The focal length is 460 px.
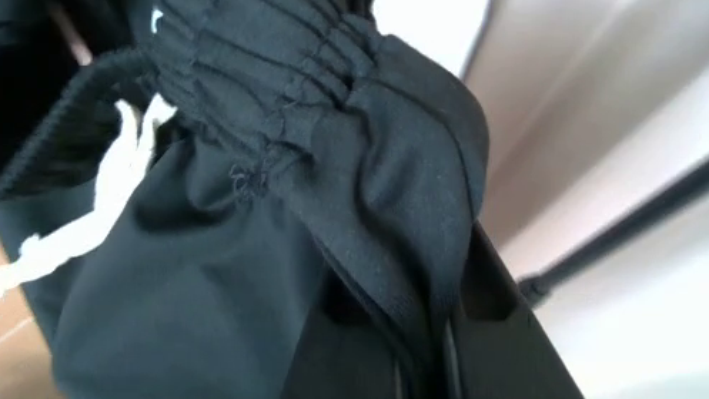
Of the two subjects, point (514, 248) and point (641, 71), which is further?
point (514, 248)

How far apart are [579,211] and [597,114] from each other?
0.13 meters

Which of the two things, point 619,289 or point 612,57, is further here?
point 619,289

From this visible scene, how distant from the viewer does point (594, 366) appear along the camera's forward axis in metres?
0.79

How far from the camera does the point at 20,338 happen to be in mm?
1018

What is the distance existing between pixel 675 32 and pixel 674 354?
471mm

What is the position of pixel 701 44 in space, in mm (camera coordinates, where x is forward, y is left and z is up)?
(394, -307, 137)

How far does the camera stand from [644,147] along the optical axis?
47.1 centimetres

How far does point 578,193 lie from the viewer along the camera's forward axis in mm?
560

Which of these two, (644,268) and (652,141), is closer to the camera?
(652,141)

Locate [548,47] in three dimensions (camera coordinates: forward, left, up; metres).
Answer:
(0.526, -0.226, 0.177)

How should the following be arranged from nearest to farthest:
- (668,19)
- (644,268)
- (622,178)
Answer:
(668,19), (622,178), (644,268)

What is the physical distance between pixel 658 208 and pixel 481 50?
29.8 cm

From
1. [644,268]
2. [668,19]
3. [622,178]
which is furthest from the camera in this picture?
[644,268]

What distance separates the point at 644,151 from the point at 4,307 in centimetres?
126.3

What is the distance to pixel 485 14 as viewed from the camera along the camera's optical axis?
50.3 cm

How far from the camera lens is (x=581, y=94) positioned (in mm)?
547

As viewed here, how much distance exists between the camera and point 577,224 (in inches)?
23.90

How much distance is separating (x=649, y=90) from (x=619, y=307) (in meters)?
0.37

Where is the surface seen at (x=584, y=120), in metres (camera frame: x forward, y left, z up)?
(0.543, -0.276, 0.095)

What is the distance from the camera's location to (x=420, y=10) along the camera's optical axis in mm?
494

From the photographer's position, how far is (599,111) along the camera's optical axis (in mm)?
518

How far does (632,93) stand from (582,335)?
0.46 m
